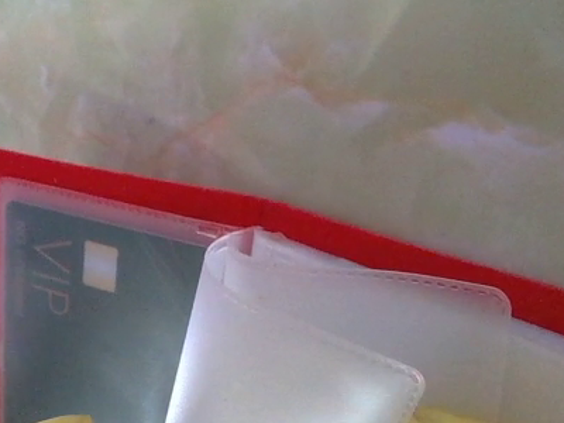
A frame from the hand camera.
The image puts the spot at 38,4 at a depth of 6 in.
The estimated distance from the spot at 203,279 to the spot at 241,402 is 1 in.
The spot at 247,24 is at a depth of 5 in.
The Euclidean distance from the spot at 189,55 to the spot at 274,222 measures 2 in.
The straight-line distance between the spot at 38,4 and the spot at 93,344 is 4 in.
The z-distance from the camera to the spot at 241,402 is 4 in.
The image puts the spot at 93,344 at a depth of 5 in.
